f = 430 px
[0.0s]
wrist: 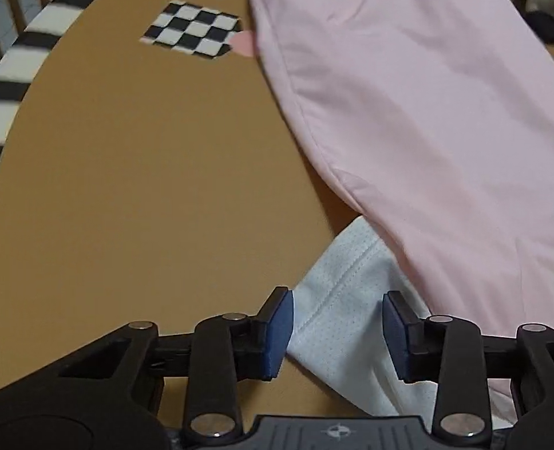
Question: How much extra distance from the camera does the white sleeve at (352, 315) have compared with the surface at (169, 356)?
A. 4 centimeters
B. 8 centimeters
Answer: B

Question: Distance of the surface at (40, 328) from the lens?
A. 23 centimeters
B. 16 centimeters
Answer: B

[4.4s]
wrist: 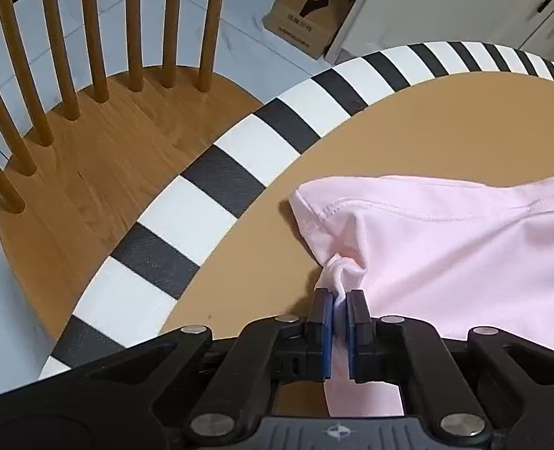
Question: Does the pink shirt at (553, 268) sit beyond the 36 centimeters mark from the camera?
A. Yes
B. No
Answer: B

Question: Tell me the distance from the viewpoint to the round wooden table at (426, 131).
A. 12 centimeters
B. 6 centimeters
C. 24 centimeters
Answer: C

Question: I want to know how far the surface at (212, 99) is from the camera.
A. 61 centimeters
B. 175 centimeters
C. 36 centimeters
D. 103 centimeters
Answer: A

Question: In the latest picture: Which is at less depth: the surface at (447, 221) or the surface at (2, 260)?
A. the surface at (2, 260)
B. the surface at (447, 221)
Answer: B

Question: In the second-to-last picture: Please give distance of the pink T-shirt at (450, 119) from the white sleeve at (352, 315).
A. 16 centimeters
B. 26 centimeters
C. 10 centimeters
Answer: A

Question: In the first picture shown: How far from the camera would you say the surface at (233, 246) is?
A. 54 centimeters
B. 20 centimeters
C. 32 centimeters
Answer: B

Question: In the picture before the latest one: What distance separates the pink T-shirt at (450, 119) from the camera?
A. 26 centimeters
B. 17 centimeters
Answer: A

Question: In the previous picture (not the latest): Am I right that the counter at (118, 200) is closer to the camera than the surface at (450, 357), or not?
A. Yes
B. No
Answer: B

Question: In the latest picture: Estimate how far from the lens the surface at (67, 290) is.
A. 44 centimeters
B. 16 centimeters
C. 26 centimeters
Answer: A

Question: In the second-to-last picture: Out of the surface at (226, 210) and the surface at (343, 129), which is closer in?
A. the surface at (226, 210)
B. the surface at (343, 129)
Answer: A

